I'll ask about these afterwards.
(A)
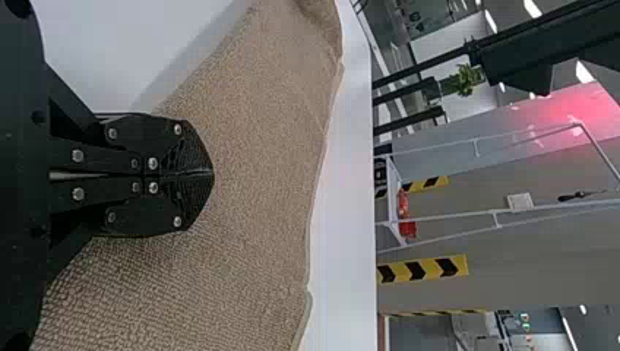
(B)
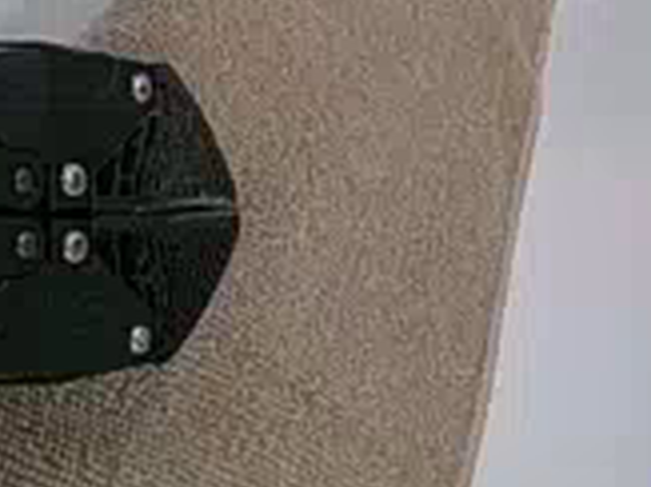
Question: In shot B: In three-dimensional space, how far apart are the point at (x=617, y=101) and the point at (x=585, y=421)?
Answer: Approximately 0.19 metres

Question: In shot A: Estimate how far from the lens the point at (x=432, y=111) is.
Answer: Approximately 2.06 metres

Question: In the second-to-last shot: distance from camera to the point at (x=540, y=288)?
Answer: Approximately 2.00 metres

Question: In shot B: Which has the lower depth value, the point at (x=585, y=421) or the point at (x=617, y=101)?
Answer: The point at (x=585, y=421)

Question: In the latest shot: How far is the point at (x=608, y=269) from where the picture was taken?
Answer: Approximately 0.38 metres

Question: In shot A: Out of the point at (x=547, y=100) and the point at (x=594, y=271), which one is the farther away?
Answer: The point at (x=547, y=100)

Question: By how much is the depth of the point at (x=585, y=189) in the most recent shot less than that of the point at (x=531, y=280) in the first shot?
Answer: 1.53 metres

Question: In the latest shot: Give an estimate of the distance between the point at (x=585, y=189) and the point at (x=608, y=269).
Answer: Approximately 0.04 metres

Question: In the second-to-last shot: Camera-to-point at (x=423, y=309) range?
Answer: Approximately 2.51 metres

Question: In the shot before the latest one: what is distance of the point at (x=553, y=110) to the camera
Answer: Approximately 2.16 metres

